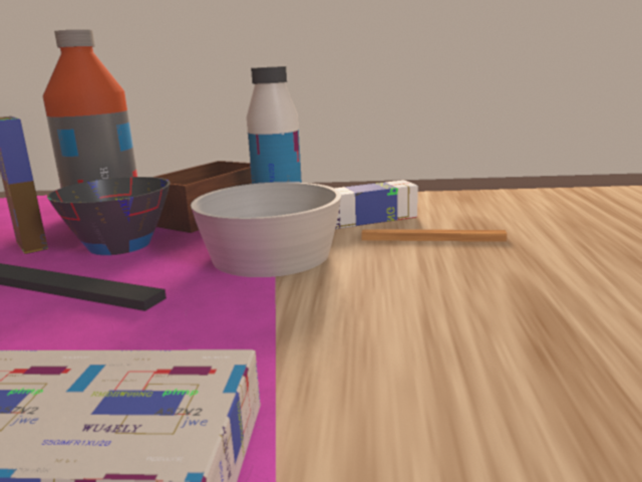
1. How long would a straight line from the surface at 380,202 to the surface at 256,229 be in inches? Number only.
6
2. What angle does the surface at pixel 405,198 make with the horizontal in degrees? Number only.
90
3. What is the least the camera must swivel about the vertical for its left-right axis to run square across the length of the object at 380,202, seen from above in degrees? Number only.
72
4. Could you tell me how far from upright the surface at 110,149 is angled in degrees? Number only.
0
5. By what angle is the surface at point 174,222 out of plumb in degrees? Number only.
0
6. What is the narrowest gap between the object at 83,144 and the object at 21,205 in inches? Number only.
1
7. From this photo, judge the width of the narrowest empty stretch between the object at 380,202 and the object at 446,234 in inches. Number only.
1
